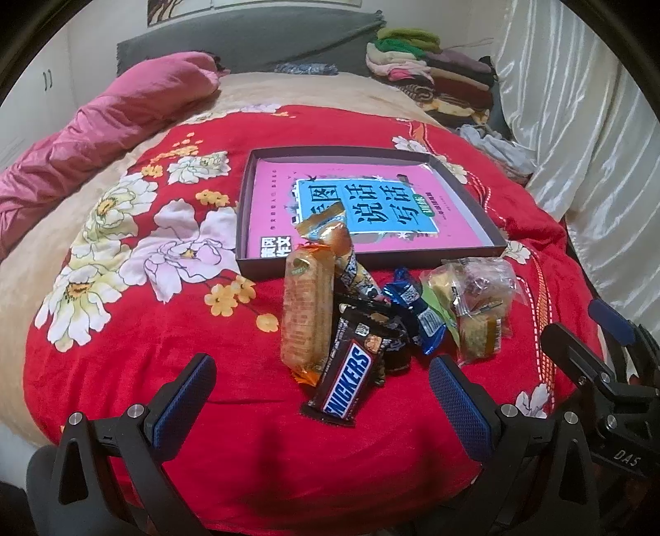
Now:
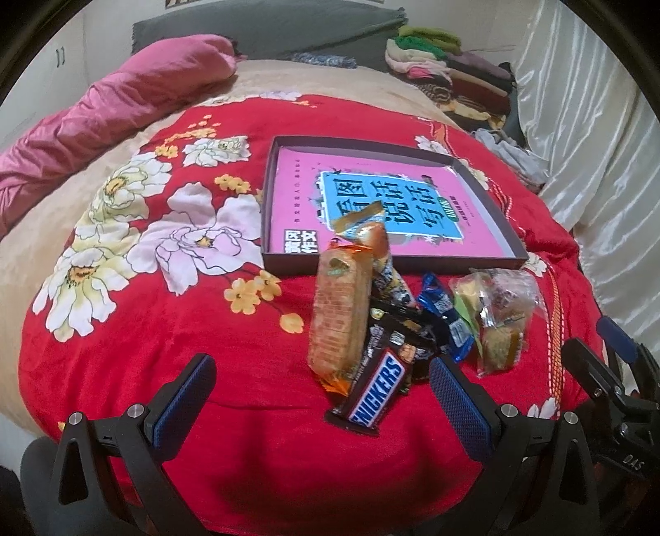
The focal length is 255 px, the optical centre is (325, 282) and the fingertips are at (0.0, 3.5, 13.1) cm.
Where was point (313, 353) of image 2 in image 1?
[284, 348]
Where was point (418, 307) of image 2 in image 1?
[386, 300]
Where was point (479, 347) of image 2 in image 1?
[454, 337]
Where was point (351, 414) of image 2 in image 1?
[324, 405]
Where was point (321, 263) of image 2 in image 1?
[287, 264]
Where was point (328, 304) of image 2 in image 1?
[294, 301]
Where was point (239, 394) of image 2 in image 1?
[219, 391]
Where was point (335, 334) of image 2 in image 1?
[301, 328]
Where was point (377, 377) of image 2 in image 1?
[345, 368]
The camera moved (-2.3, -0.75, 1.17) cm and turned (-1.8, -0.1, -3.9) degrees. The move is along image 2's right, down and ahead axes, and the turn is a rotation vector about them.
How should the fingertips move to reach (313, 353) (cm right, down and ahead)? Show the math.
In image 1: (284, 348)
Lens distortion: small
Without the rotation = (284, 348) rotated by (1.8, 0.1, 3.9) degrees = (281, 337)
Disparity in x = 281 − 313 = -32 px
Pixels from centre = 281 − 325 = -44 px
Depth = (focal length × move right − pixels from centre × move ahead) / disparity = (255 × (-2.3) − (-44) × 1.17) / (-32) = (-586.5 − (-51.48)) / (-32) = -535.02 / (-32) = 16.7 cm
Right of the camera ≈ -0.8 cm
Down from the camera ≈ 4.8 cm
Offset = (right, down, depth) − fingertips = (-0.8, 4.8, 16.7) − (0.0, 3.5, 13.1) = (-0.8, 1.3, 3.6) cm
Between the fingers? no
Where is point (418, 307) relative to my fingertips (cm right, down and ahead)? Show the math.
In image 1: (386, 300)
Lens distortion: too large to triangulate
Depth by eye ≈ 18.2 cm
Right of the camera ≈ 7.0 cm
Down from the camera ≈ 1.9 cm
Offset = (right, down, depth) − fingertips = (7.0, 1.9, 18.2) − (0.0, 3.5, 13.1) = (7.0, -1.6, 5.1) cm
Between the fingers? no
